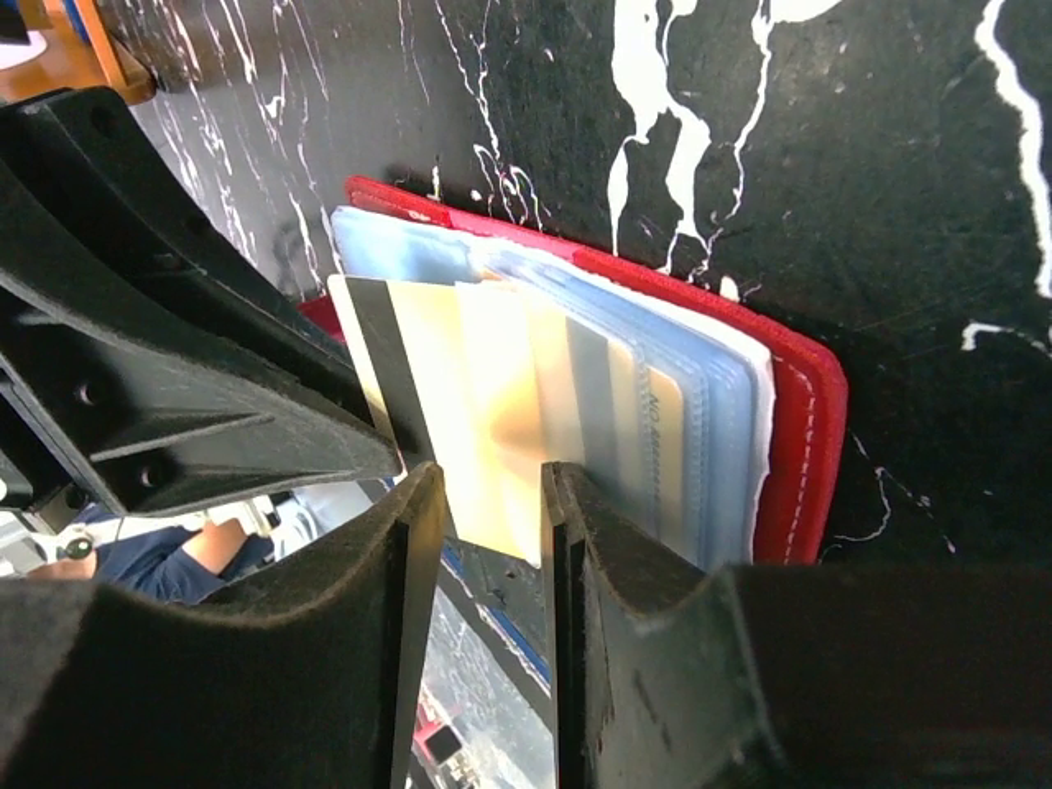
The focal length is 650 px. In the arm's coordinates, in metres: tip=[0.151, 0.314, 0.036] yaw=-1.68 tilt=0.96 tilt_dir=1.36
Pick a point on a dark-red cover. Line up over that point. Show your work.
Dark-red cover: at (809, 377)
Where the gripper would land: (527, 453)
Gap right in the image ≈ 0.050 m
Gap up in the image ≈ 0.059 m
Image right, in the arm's axes = (cos(yaw), sin(yaw)) = (cos(-1.68), sin(-1.68)) = (-0.109, -0.994)
Image up, in the arm's axes = (-sin(yaw), cos(yaw)) = (0.994, -0.109)
Move = gap right · image right + gap up · image up = 0.050 · (-0.109, -0.994) + 0.059 · (0.994, -0.109) = (0.053, -0.056) m
Goal = tip + move = (0.151, 0.314) + (0.053, -0.056) = (0.204, 0.258) m
Length of the move = √(0.053² + (-0.056)²) = 0.077 m
Lined up to begin with (within 0.02 m)? 0.077 ≥ 0.02, so no
